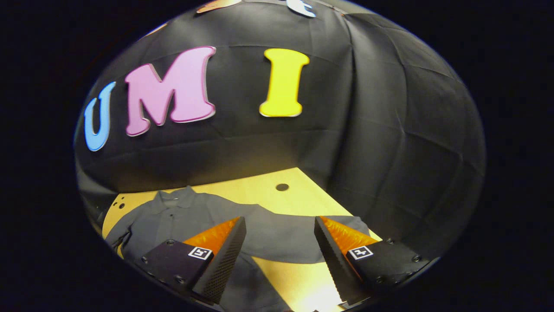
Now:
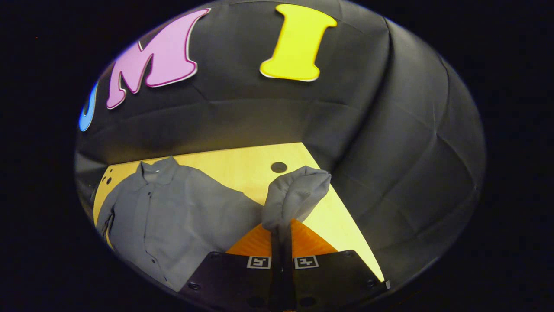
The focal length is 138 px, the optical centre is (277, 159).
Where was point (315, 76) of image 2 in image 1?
[299, 111]
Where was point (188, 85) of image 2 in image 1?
[207, 123]
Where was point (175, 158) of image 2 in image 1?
[192, 188]
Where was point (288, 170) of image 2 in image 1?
[290, 188]
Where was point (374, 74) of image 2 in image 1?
[343, 99]
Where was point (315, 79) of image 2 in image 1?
[299, 113]
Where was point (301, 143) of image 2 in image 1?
[297, 167]
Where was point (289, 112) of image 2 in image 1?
[284, 143]
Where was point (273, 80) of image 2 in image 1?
[270, 118]
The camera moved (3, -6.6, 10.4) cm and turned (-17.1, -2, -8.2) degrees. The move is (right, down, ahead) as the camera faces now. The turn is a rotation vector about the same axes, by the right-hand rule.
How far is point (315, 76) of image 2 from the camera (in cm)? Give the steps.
Match in image 1: (299, 111)
Lens distortion: too large to triangulate
Depth: about 32.7 cm
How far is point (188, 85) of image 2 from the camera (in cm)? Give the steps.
Match in image 1: (207, 123)
Lens distortion: too large to triangulate
Depth: about 25.2 cm
